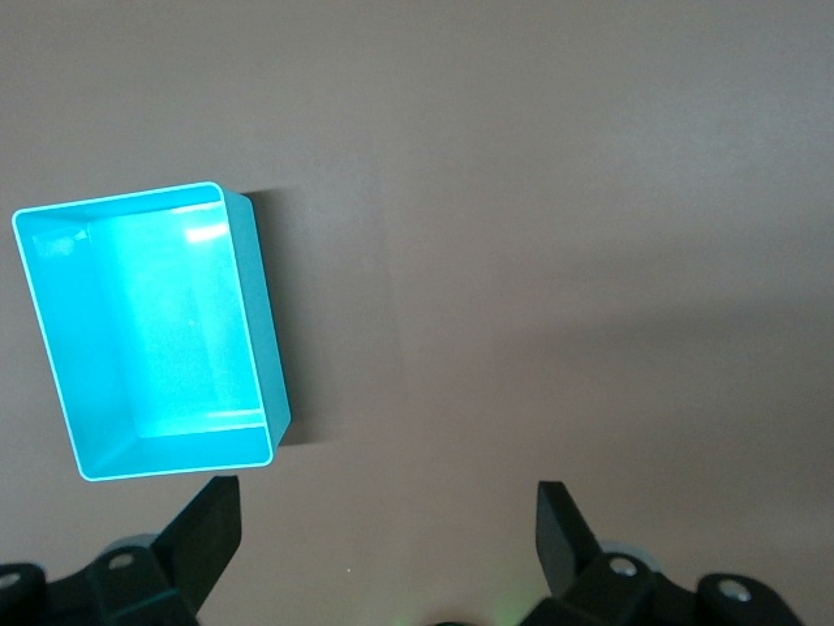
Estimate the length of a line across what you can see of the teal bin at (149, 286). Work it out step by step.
Real size ≈ 25.9 cm
Edges: (47, 354), (270, 313)
Size in the image = √((270 - 47)² + (354 - 313)²) = 227 px
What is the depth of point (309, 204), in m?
0.62
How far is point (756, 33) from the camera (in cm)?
56.4
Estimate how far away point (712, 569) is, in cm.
68.5
